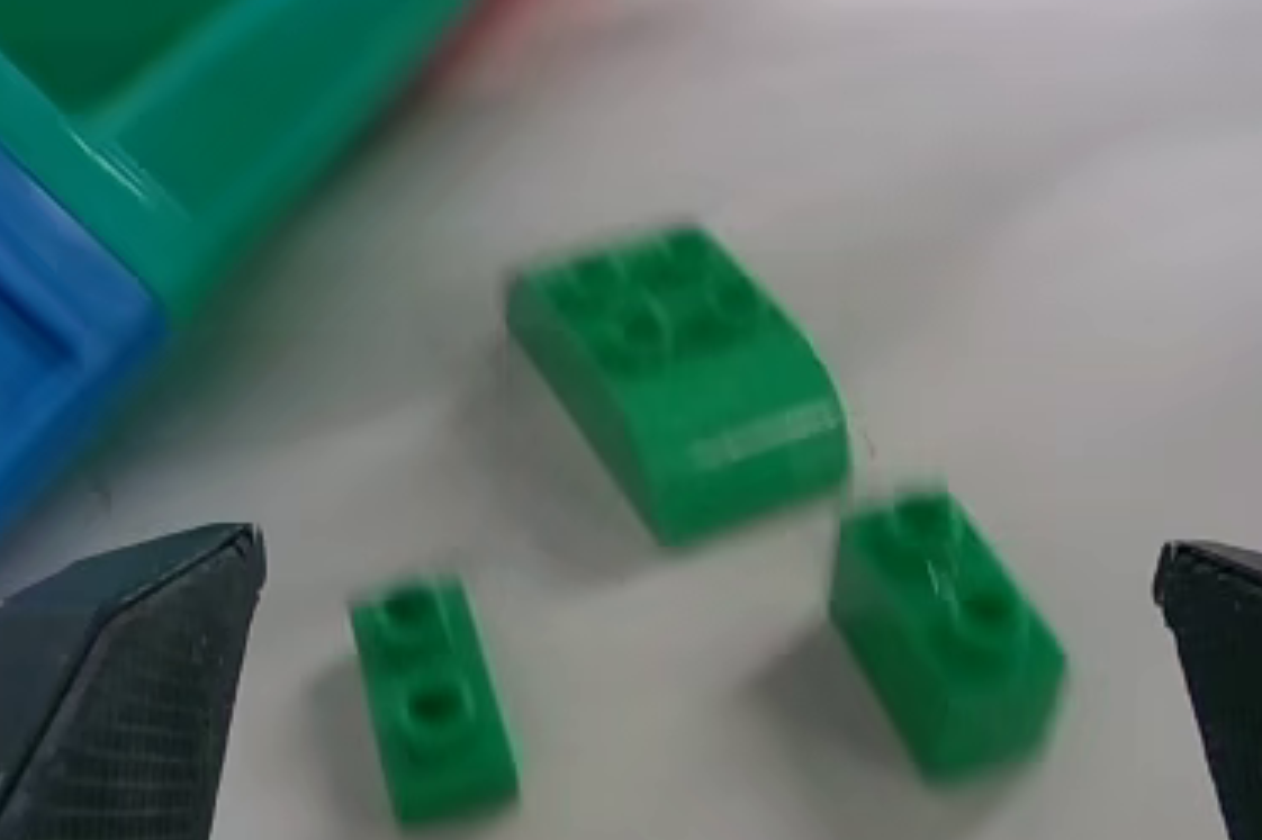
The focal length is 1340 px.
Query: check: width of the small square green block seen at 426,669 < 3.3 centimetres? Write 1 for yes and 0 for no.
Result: 1
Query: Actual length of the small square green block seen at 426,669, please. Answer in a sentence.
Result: Based on the photo, the length of the small square green block seen at 426,669 is estimated at 3.1 centimetres.
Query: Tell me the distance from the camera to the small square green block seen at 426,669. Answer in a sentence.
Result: The small square green block seen at 426,669 has a depth from the camera of 16.6 centimetres.
